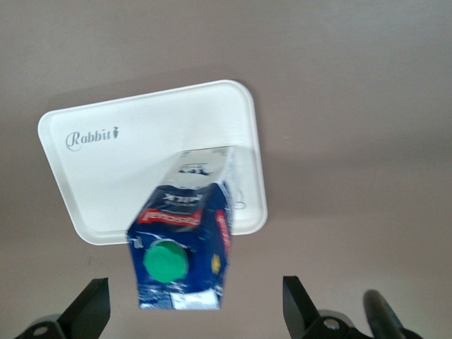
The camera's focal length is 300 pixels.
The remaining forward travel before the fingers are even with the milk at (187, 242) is 5.9 cm.
